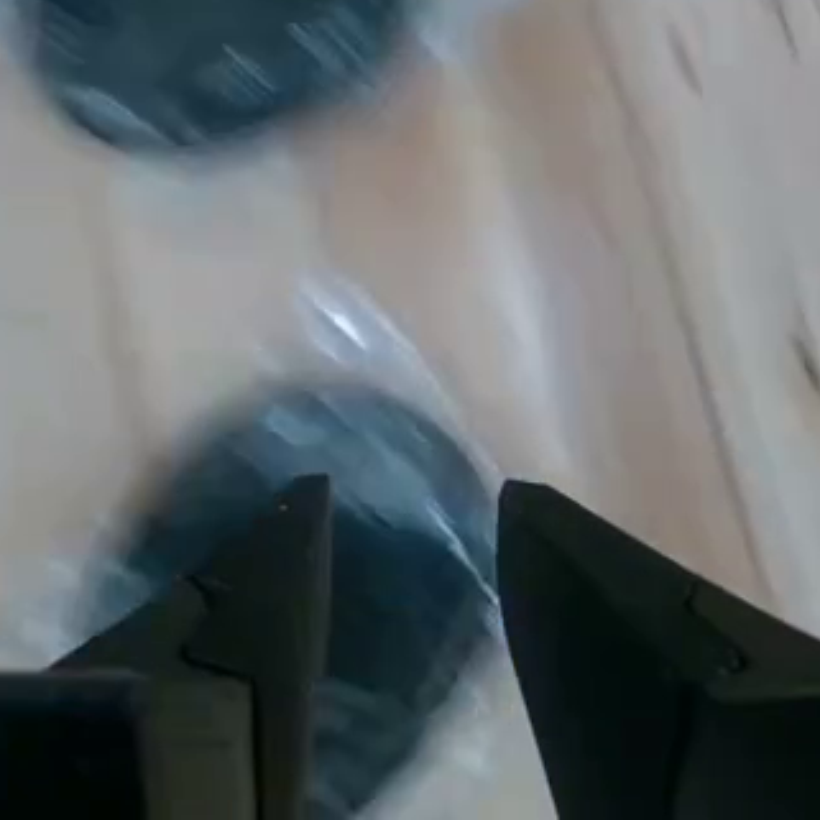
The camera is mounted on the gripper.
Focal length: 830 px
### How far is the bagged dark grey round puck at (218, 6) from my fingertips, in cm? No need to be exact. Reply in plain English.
Distance from the fingertips to the bagged dark grey round puck at (218, 6): 13 cm.

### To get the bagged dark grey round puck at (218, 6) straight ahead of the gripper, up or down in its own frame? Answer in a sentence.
To aim directly at the bagged dark grey round puck at (218, 6), the end effector must shift, in its own frame, up.

